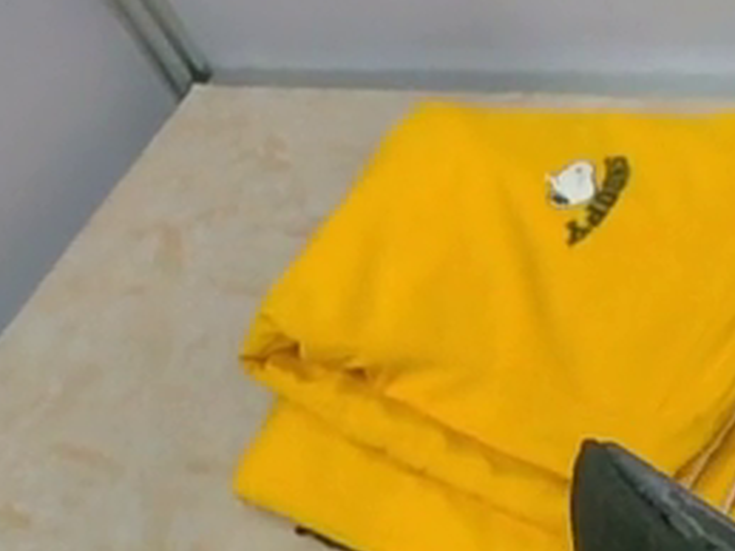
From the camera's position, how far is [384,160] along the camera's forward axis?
2.264ft

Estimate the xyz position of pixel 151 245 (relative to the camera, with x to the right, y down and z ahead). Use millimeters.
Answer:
(-152, -21, 855)

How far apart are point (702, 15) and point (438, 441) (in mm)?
316

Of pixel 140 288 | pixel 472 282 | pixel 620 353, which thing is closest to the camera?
pixel 620 353

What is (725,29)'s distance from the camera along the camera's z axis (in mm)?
727

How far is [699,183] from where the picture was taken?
1.971 ft

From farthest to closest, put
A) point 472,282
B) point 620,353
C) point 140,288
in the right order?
point 140,288 > point 472,282 > point 620,353

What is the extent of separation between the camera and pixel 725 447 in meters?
0.524

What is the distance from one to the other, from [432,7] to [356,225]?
23.7 centimetres

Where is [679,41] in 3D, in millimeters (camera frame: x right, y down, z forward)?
(186, -140, 748)

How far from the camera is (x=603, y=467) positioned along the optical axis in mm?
140

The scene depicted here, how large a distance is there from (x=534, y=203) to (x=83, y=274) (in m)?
0.376

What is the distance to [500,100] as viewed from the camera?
0.815 m

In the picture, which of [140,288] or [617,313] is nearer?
[617,313]

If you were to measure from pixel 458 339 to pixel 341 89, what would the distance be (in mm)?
333

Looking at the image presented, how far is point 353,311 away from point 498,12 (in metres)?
0.279

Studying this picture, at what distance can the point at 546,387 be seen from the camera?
0.574 metres

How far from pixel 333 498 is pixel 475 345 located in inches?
3.97

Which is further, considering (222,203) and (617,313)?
(222,203)

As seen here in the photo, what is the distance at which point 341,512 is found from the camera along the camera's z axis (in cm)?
58.3

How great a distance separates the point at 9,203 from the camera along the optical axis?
3.008 ft

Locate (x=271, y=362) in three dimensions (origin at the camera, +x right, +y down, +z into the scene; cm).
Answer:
(-5.1, 4.5, 64.0)

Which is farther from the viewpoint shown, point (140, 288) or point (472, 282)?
point (140, 288)
